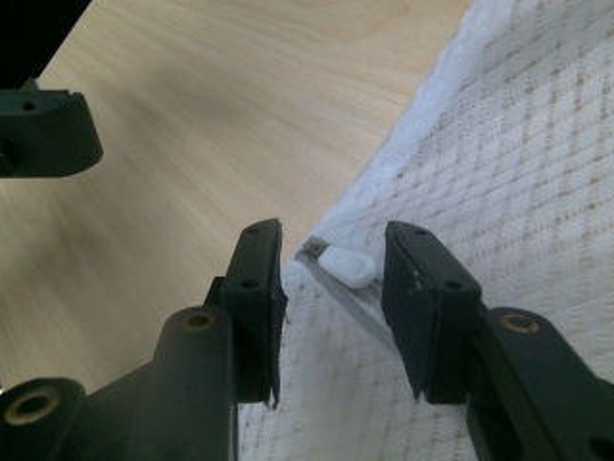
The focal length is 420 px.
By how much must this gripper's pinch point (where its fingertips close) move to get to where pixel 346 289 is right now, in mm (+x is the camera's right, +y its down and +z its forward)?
(7, 13, 25)

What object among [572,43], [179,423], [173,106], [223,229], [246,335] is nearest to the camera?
[179,423]

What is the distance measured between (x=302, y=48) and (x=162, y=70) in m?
0.09

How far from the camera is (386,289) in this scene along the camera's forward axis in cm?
9.5

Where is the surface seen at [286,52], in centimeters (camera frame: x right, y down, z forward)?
(-0.9, -8.1, 19.0)

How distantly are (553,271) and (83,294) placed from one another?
203mm

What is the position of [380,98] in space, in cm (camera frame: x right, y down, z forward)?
(2.8, -5.0, 15.9)

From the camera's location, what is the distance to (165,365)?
0.190 feet

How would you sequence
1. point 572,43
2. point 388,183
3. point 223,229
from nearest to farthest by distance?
point 572,43
point 388,183
point 223,229

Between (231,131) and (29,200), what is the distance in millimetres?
158

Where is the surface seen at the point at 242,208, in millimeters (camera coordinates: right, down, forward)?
(-27, -9, 176)

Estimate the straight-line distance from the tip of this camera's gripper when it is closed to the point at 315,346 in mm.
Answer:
43

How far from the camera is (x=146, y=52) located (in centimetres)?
24.8

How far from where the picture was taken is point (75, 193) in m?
0.24

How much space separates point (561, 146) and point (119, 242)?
19.1 cm

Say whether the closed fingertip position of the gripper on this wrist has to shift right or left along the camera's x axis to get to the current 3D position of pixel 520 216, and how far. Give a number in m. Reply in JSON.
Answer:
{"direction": "right", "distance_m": 0.055}

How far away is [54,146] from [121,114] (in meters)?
0.15

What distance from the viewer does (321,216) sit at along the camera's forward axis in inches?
6.18

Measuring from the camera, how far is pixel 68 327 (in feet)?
0.67

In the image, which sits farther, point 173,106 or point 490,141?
point 173,106

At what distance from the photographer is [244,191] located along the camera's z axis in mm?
178

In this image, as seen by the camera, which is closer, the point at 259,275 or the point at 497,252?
the point at 259,275

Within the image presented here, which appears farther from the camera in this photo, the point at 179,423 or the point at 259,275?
the point at 259,275

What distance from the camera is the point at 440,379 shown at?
0.243 ft

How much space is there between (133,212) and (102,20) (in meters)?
0.17

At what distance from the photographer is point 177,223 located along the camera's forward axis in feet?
0.63

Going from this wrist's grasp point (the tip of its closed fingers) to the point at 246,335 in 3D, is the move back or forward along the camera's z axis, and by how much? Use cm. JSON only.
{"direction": "back", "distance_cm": 4.0}
